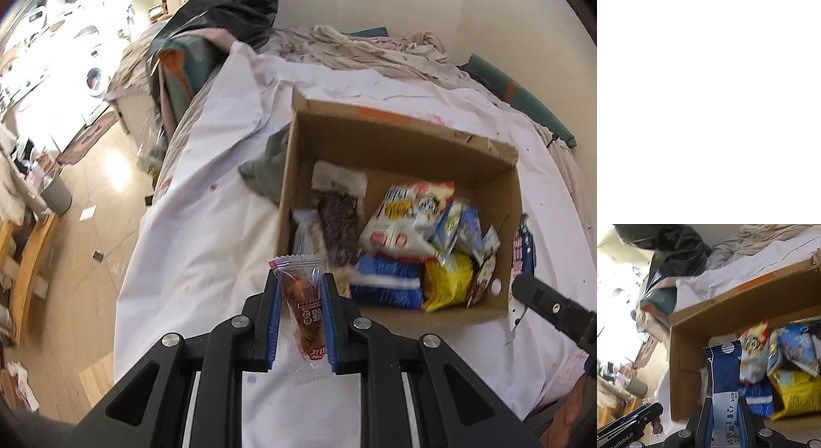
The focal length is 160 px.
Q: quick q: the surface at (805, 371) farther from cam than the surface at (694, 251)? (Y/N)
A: N
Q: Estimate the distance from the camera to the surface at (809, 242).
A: 48.5 centimetres
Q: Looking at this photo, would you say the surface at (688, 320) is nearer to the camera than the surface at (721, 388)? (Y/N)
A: N
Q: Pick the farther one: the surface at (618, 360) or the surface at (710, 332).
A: the surface at (618, 360)
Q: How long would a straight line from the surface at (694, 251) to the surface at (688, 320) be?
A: 67.5 centimetres
